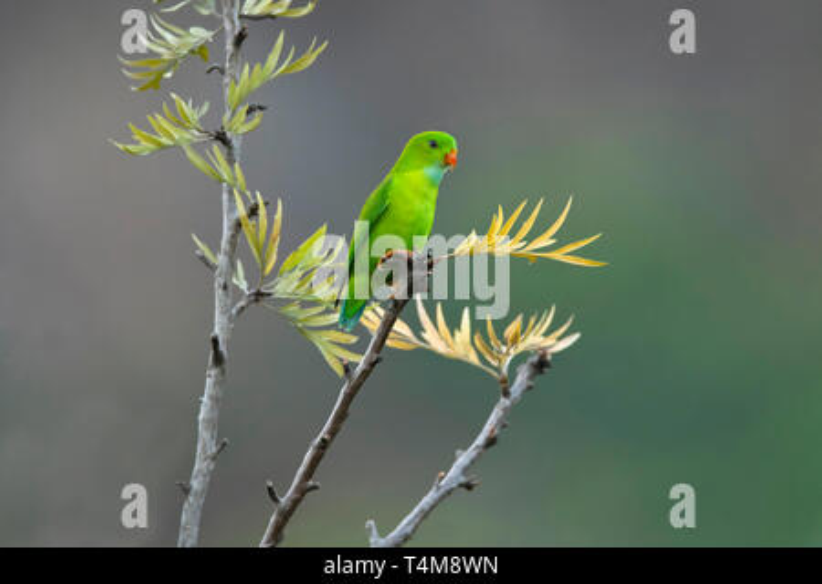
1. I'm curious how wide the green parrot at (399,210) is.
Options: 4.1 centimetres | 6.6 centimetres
4.1 centimetres
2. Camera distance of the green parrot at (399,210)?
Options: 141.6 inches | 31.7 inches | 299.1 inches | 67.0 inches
31.7 inches
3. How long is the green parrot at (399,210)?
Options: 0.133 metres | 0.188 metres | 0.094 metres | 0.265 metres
0.133 metres
